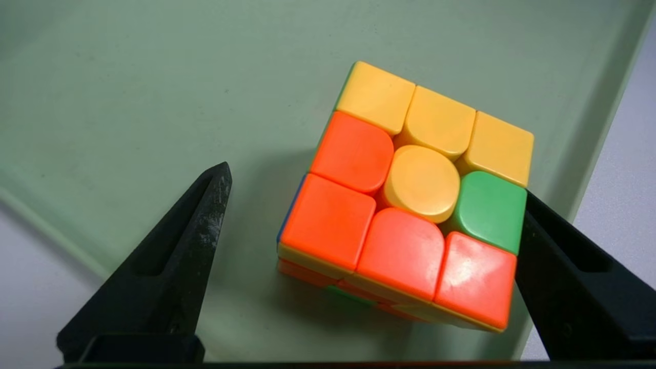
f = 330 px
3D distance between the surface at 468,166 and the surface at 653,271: 13cm
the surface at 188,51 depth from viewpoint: 15cm
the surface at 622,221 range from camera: 15cm
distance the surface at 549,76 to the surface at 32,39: 25cm
